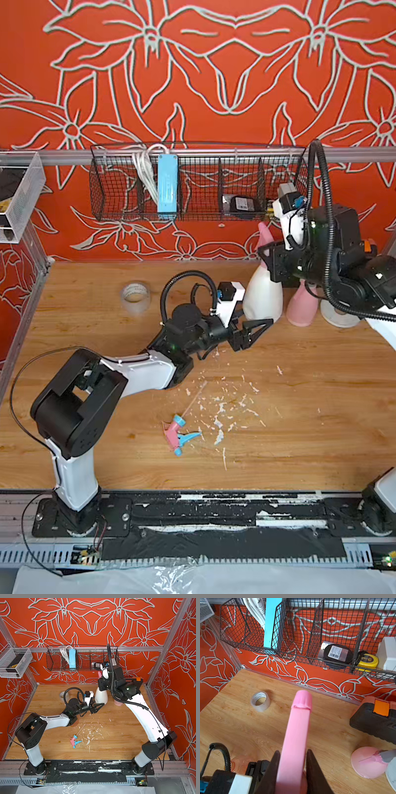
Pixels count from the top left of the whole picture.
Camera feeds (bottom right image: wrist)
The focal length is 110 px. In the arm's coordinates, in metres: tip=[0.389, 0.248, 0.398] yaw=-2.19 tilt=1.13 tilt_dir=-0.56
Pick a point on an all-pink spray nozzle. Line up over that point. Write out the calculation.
All-pink spray nozzle: at (298, 727)
Where the gripper would land: (294, 756)
Error right in the picture: about 0.007 m
Error up in the picture: about 0.010 m
Picture right, in the arm's axes = (cos(yaw), sin(yaw)) = (cos(-2.19), sin(-2.19)) = (-0.580, -0.814)
Picture up, in the arm's axes = (-sin(yaw), cos(yaw)) = (0.814, -0.580)
Move = error right * picture right + error up * picture up = 0.007 * (-0.580, -0.814) + 0.010 * (0.814, -0.580) = (0.004, -0.011) m
Target = tip + move = (0.389, 0.248) + (0.004, -0.011) = (0.393, 0.237) m
Length of the move = sqrt(0.004^2 + (-0.011)^2) = 0.012 m
Lined up before the move (within 0.02 m)? 0.012 < 0.02, so yes
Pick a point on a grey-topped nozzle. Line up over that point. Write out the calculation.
Grey-topped nozzle: at (391, 755)
Where the gripper would land: (294, 756)
Error right in the picture: about 0.199 m
Error up in the picture: about 0.034 m
Picture right, in the arm's axes = (cos(yaw), sin(yaw)) = (cos(-2.19), sin(-2.19)) = (-0.580, -0.814)
Picture up, in the arm's axes = (-sin(yaw), cos(yaw)) = (0.814, -0.580)
Move = error right * picture right + error up * picture up = 0.199 * (-0.580, -0.814) + 0.034 * (0.814, -0.580) = (-0.088, -0.182) m
Target = tip + move = (0.389, 0.248) + (-0.088, -0.182) = (0.301, 0.066) m
Length of the move = sqrt((-0.088)^2 + (-0.182)^2) = 0.202 m
Lined up before the move (within 0.02 m)? 0.202 >= 0.02, so no
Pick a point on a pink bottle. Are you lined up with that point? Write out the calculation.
Pink bottle: at (366, 764)
Where the gripper would land: (294, 756)
Error right in the picture: about 0.165 m
Error up in the picture: about 0.025 m, ignoring height (the point only appears below the landing spot because of the viewpoint)
Picture right, in the arm's axes = (cos(yaw), sin(yaw)) = (cos(-2.19), sin(-2.19)) = (-0.580, -0.814)
Picture up, in the arm's axes = (-sin(yaw), cos(yaw)) = (0.814, -0.580)
Move = error right * picture right + error up * picture up = 0.165 * (-0.580, -0.814) + 0.025 * (0.814, -0.580) = (-0.075, -0.149) m
Target = tip + move = (0.389, 0.248) + (-0.075, -0.149) = (0.314, 0.099) m
Length of the move = sqrt((-0.075)^2 + (-0.149)^2) = 0.167 m
Lined up (within 0.02 m)? 0.167 >= 0.02, so no
